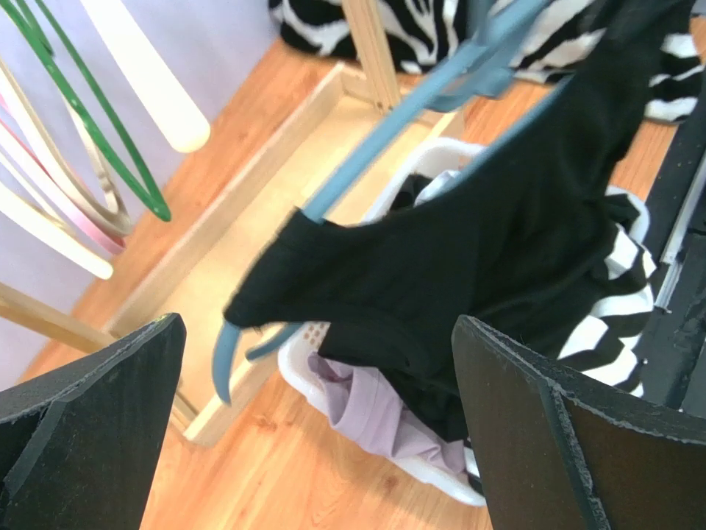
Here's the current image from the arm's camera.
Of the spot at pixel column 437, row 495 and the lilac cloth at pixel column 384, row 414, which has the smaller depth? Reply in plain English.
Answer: Closer: the lilac cloth at pixel column 384, row 414
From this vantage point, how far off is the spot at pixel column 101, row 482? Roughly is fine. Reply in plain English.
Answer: 9 centimetres, roughly.
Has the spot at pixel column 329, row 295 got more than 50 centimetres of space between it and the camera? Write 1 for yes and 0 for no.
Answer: 0
